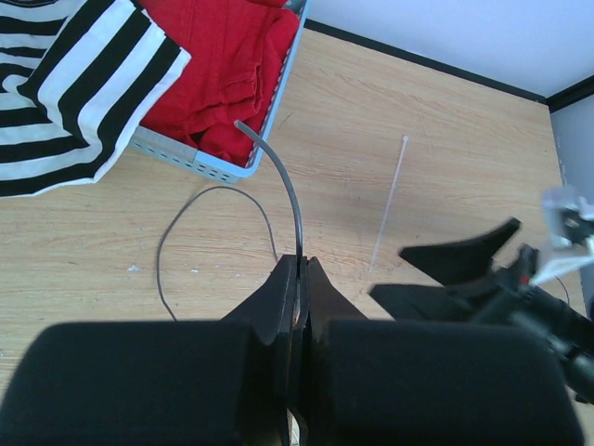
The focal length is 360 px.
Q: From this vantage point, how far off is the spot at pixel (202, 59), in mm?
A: ~436 mm
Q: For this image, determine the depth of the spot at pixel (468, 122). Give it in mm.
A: ~684 mm
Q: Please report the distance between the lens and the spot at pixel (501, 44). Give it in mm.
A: ~673 mm
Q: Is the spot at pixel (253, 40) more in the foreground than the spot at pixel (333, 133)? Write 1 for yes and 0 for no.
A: 1
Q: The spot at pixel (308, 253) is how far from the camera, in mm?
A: ~495 mm
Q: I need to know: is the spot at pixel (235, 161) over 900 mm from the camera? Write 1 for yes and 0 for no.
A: 0
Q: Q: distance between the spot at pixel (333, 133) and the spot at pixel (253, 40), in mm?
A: ~176 mm
